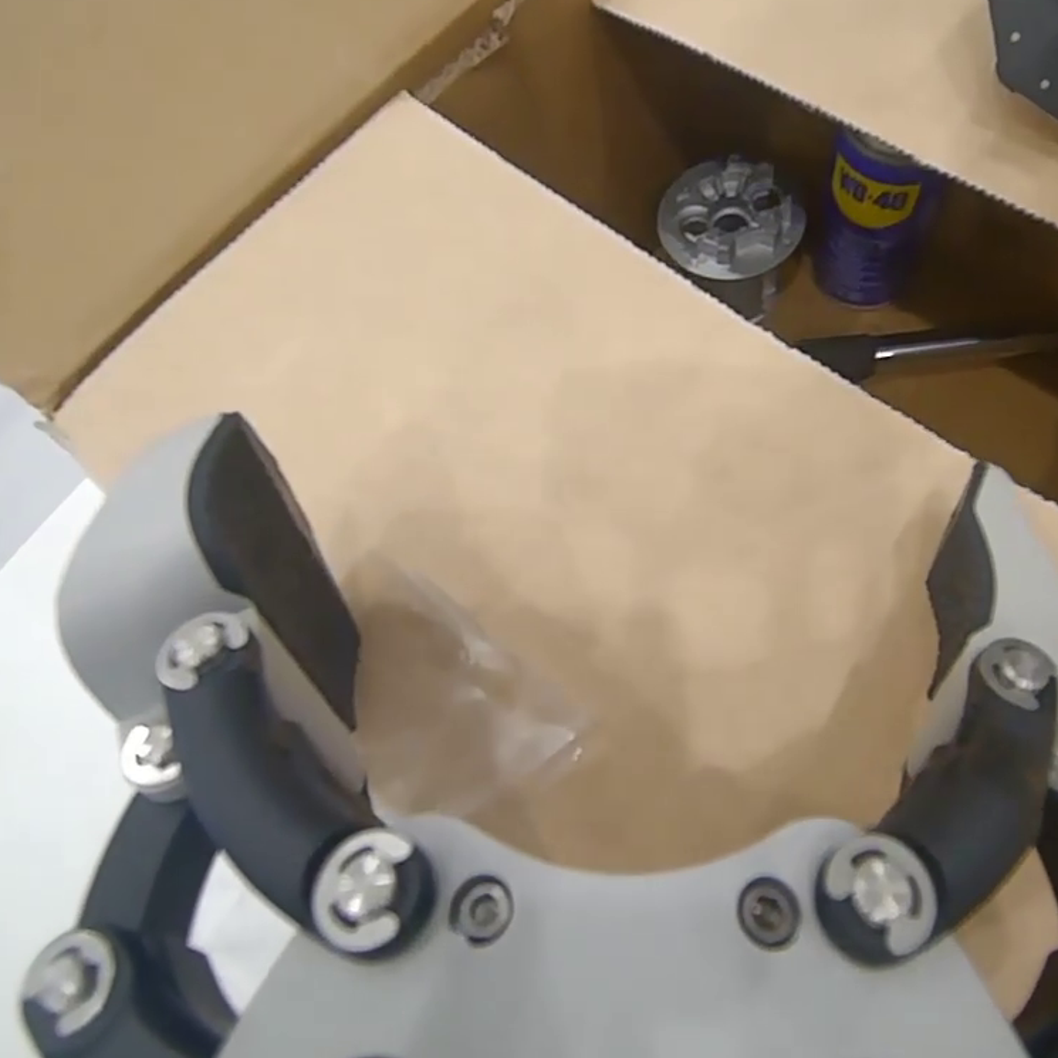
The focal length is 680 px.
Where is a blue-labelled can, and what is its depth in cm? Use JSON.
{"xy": [884, 196], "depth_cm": 22.9}
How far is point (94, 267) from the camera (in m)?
0.16
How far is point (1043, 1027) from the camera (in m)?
0.06
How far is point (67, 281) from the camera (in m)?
0.15
